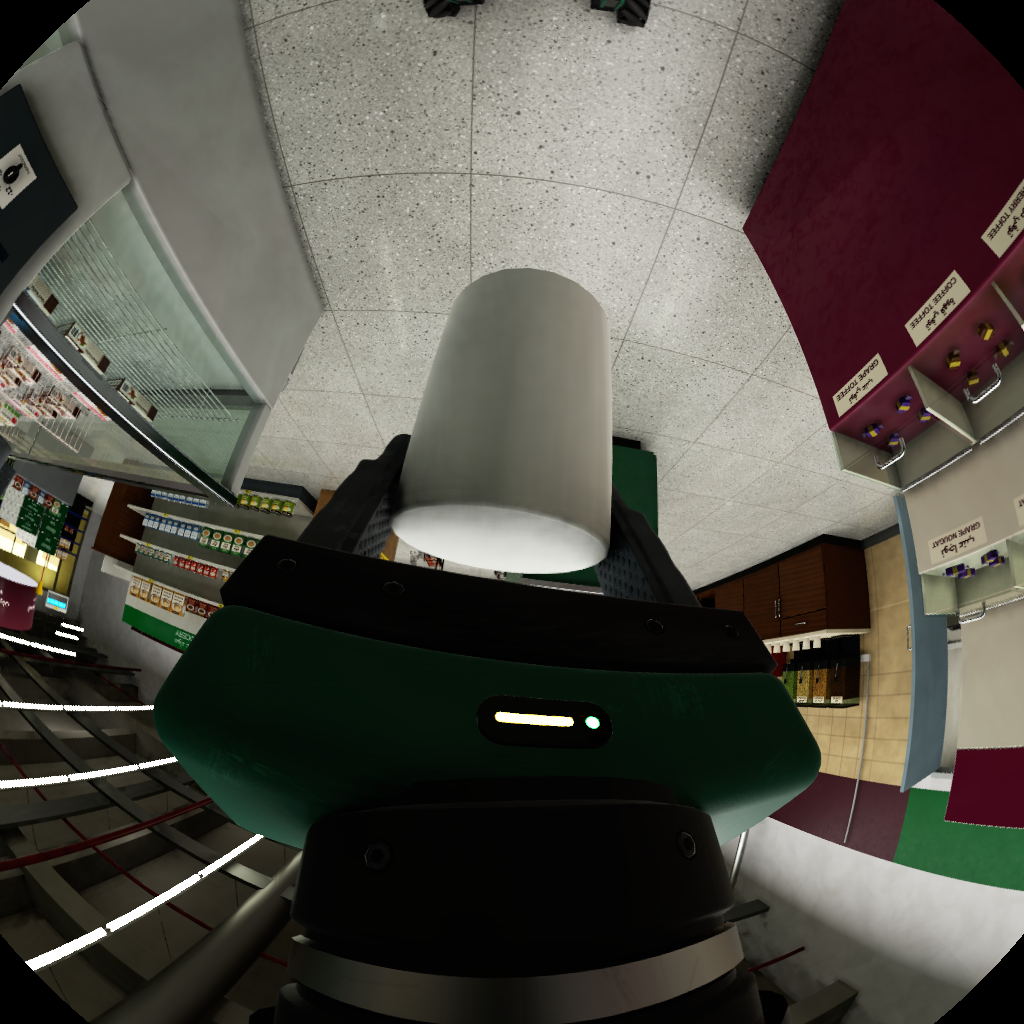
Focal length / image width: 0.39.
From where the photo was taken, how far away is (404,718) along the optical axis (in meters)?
0.04

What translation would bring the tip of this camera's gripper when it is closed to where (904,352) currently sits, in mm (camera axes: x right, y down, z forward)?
(571, -213, 158)

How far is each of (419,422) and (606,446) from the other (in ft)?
0.22

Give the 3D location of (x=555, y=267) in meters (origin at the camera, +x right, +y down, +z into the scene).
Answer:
(0.145, -0.816, 1.158)

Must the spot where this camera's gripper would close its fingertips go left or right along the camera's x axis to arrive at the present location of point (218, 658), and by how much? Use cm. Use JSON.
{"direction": "left", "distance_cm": 3.5}

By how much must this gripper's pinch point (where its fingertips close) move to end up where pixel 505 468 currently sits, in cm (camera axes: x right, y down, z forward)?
(0.4, 0.4, -7.4)

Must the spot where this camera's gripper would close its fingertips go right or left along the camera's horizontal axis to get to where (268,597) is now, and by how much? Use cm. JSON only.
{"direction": "left", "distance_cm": 3.5}

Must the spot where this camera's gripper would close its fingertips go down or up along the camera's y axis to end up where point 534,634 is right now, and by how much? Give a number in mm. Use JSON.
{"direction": "down", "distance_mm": 37}

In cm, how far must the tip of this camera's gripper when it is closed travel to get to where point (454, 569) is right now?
568.6

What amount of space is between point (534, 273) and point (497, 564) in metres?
0.12

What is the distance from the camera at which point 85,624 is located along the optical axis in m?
7.20

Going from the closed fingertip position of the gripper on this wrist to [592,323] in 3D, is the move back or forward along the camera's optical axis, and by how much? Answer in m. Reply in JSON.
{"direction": "back", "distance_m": 0.038}

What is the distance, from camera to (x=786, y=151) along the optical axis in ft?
1.65

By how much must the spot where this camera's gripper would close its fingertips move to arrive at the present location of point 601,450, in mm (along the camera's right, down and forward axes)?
(36, -4, -53)

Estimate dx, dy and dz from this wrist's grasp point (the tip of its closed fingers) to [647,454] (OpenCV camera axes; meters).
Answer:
(0.715, -0.285, 1.814)

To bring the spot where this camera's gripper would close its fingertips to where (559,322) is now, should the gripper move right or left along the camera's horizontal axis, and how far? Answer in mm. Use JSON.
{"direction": "right", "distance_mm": 23}

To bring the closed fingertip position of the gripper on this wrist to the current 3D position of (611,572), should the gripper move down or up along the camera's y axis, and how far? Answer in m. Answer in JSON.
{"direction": "down", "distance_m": 0.037}

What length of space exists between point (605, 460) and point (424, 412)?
0.07 metres

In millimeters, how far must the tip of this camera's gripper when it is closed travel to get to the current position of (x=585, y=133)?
1117

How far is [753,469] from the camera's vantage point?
2130 millimetres
